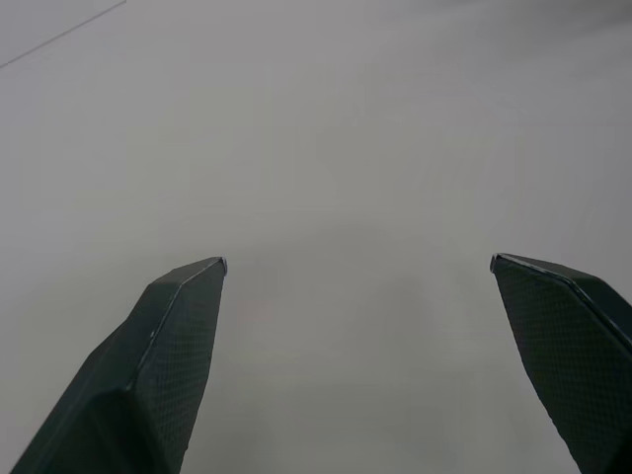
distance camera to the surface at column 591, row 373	6.5 cm
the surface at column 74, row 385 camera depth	5.6 cm
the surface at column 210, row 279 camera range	8.9 cm
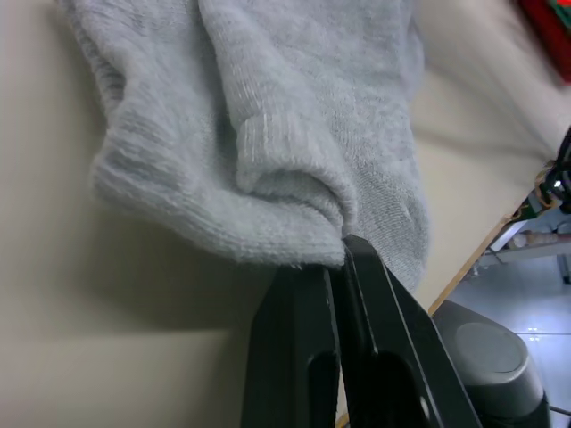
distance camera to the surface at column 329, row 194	7.5 cm
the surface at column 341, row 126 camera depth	11.3 cm
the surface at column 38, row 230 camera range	7.4 cm
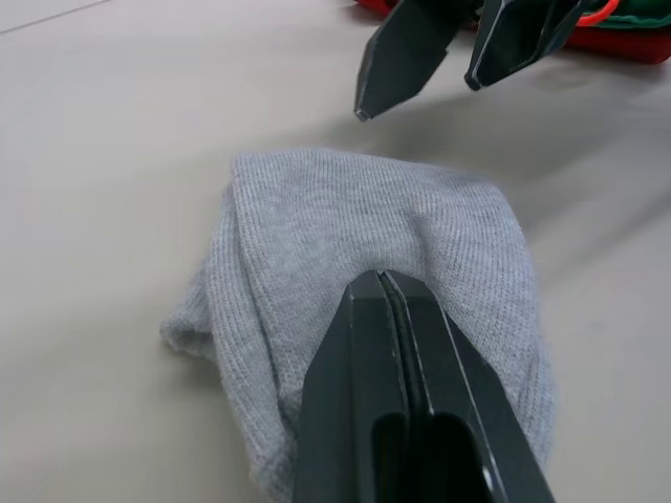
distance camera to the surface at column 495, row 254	10.3 cm
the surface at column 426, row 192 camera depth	11.8 cm
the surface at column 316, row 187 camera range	11.6 cm
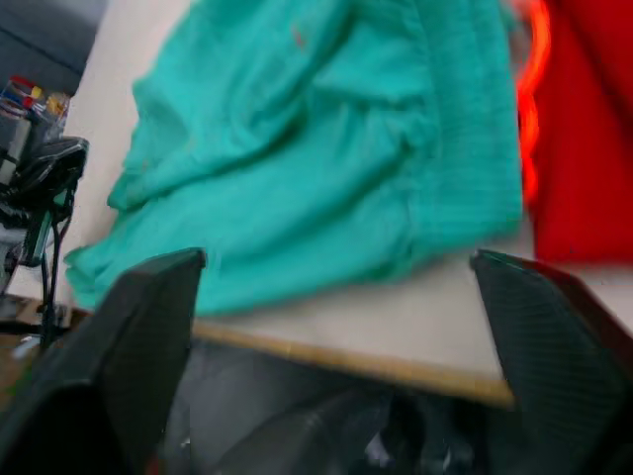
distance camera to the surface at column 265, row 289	18.9 cm
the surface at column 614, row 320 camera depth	6.3 cm
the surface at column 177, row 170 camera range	29.1 cm
